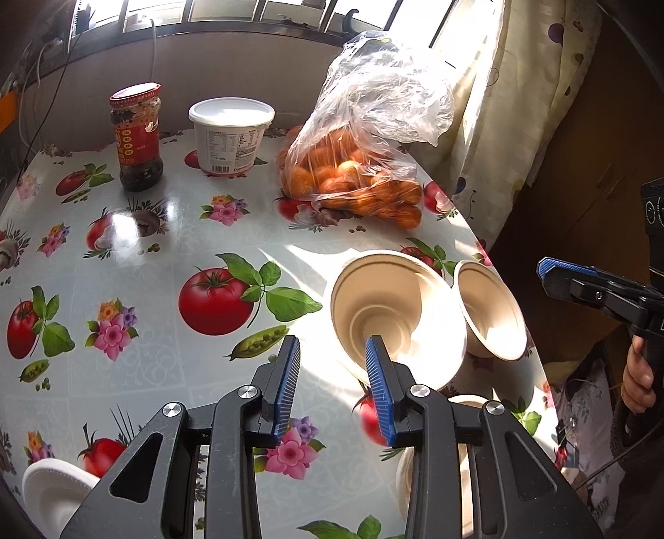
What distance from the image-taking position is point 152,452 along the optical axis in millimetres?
47

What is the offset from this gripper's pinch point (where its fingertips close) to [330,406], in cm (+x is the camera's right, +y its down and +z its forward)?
(0.1, 6.9, 5.7)

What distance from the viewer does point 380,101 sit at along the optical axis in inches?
9.24

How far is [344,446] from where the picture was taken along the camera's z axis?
17.0 centimetres

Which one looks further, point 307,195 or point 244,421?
point 307,195

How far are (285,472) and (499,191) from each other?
59.6cm

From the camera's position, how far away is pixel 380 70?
0.209 metres

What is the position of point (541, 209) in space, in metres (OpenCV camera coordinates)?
(0.776, -0.253, 0.673)

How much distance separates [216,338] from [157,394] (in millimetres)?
70

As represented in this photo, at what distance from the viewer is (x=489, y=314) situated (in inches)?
11.36

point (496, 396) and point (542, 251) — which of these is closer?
point (496, 396)

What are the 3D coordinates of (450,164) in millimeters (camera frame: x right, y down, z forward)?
(320, -303, 574)

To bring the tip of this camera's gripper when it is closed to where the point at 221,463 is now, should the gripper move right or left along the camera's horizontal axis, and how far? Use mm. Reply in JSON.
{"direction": "left", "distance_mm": 27}

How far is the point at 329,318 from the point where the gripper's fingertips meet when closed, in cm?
4.9

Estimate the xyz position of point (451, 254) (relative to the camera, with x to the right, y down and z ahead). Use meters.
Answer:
(0.185, -0.037, 0.357)

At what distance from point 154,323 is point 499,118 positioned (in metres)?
0.636

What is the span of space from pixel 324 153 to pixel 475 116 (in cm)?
36.3

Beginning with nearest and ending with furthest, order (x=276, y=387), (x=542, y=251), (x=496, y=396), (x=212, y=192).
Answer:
(x=276, y=387)
(x=496, y=396)
(x=212, y=192)
(x=542, y=251)

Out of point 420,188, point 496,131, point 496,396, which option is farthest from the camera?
point 496,131

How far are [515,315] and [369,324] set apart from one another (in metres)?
0.202

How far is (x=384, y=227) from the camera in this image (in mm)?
342

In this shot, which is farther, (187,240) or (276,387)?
(187,240)

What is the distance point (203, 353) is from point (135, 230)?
0.546ft

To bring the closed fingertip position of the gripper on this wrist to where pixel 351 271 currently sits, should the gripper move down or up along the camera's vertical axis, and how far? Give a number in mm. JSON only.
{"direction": "up", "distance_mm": 40}

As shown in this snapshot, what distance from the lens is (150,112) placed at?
18.8 centimetres

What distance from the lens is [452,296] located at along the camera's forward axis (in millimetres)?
221

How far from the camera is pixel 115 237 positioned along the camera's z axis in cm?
20.5
